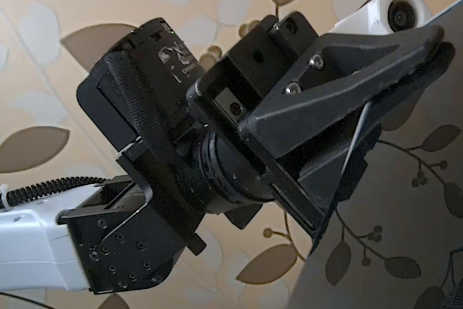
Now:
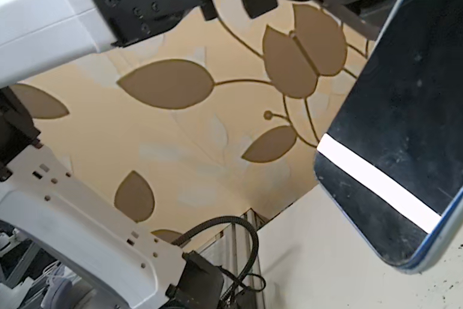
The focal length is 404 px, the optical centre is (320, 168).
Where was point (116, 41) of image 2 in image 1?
moved
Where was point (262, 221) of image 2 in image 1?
out of view
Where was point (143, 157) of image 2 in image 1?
hidden
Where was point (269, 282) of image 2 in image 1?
out of view
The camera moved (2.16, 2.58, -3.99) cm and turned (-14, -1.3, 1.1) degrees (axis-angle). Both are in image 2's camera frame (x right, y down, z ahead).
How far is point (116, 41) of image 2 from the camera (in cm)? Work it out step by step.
In image 1: it moved, so can't triangulate
Depth ≈ 27.5 cm
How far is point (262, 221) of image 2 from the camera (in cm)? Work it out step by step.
In image 1: out of view, so can't triangulate
Depth ≈ 81.5 cm
